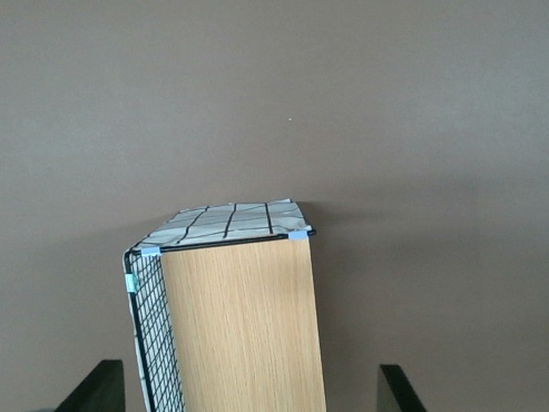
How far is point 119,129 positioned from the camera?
0.551 metres

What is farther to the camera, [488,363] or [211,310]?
[488,363]

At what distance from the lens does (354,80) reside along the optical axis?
552 millimetres

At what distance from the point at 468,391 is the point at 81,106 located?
64.9 cm

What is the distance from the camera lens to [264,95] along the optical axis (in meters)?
0.552

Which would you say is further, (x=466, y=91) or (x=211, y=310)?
(x=466, y=91)

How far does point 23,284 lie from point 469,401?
63.7cm

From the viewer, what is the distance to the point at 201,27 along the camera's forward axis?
54.1 cm

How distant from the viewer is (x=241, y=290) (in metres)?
0.399

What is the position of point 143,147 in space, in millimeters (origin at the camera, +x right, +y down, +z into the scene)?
(-167, -74, 554)

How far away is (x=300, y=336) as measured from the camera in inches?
16.17

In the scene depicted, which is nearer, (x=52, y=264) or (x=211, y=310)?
(x=211, y=310)

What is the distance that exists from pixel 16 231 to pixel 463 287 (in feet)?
1.972

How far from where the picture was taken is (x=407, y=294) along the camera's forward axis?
0.582m

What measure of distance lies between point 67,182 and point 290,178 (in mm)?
286

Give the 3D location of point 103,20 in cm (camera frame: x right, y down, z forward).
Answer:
(-21.0, -22.7, 53.9)

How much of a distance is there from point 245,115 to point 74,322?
1.176 feet

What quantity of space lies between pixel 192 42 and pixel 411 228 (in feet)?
1.208

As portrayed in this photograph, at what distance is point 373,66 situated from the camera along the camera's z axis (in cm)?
55.0

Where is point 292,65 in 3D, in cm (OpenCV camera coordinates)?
(2.2, -17.6, 54.9)

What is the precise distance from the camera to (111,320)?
1.882ft
